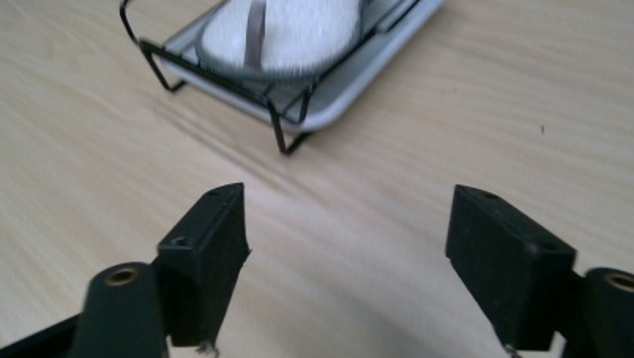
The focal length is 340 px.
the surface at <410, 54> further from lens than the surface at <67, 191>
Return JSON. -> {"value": true}
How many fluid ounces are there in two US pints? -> There are 32 US fluid ounces in two US pints.
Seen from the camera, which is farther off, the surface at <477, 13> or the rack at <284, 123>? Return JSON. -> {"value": "surface at <477, 13>"}
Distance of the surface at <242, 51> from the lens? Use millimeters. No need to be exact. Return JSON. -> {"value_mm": 180}
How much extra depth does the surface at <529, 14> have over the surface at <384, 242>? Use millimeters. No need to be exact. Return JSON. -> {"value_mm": 95}
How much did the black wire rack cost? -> Can't tell from the photo
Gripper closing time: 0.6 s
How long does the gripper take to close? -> 0.6 seconds
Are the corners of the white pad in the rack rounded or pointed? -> Rounded
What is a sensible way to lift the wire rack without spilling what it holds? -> Keep it level and lift gently
